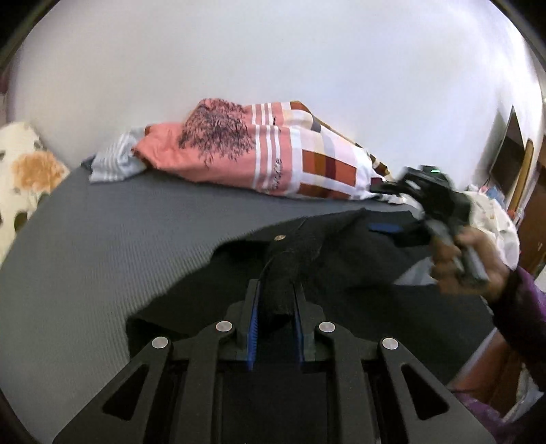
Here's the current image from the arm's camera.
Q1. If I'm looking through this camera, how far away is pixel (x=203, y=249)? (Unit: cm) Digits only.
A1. 29.7

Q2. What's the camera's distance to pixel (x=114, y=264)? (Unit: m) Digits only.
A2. 0.226

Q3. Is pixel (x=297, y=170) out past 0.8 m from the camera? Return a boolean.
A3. False

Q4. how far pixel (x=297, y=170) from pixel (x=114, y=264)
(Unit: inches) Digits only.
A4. 14.7

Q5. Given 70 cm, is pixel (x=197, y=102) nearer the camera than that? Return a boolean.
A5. True

